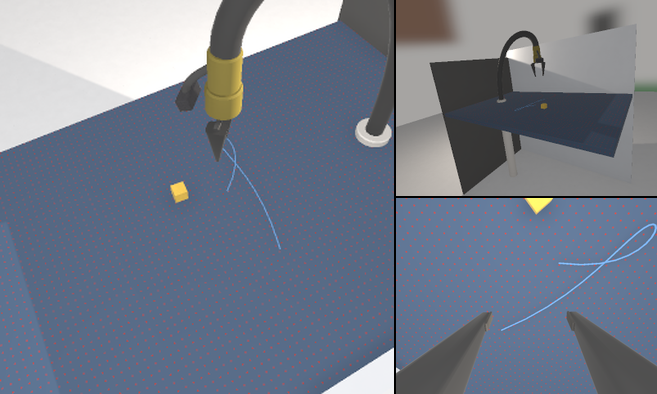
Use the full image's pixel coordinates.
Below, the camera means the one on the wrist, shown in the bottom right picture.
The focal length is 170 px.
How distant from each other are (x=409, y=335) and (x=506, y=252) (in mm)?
313

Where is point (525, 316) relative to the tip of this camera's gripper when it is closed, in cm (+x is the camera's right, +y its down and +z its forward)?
(-0.5, 3.3, 25.8)

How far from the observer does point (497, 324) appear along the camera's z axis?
390 millimetres

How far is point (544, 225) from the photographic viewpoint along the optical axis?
31.3 centimetres

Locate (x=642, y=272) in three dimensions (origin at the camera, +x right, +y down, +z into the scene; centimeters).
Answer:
(23.4, -4.7, 34.0)

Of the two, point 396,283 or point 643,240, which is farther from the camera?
point 396,283

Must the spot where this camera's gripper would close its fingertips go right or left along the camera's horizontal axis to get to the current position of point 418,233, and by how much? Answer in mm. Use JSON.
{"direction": "left", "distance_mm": 209}

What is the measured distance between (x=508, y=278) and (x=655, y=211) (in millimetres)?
295

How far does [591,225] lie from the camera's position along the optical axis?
1.022 feet

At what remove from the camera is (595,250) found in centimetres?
32.7

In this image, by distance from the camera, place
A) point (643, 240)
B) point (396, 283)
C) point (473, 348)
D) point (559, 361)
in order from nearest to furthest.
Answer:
point (473, 348) → point (643, 240) → point (396, 283) → point (559, 361)

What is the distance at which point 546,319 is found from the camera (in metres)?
0.383

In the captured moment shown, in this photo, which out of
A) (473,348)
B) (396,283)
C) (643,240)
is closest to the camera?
(473,348)

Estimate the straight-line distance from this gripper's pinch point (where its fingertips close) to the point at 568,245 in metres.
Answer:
0.244

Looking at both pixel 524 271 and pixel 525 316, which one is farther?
pixel 525 316

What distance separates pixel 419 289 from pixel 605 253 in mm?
392

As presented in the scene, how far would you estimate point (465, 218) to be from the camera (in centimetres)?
31.2

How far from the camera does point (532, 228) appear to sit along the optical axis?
12.42 inches

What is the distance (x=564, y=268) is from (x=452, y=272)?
0.229 metres

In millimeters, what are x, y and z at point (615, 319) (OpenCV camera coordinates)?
(201, 53, 379)

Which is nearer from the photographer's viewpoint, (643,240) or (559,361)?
(643,240)

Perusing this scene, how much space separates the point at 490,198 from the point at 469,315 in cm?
24.1

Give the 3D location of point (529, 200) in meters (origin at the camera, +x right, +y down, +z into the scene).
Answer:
(0.005, -0.153, 0.270)

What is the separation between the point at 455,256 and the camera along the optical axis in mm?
337

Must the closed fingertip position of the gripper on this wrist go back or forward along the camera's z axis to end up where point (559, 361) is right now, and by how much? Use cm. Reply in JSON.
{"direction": "forward", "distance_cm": 30.1}

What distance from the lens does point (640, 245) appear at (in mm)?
321

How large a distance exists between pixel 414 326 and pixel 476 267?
0.701 ft
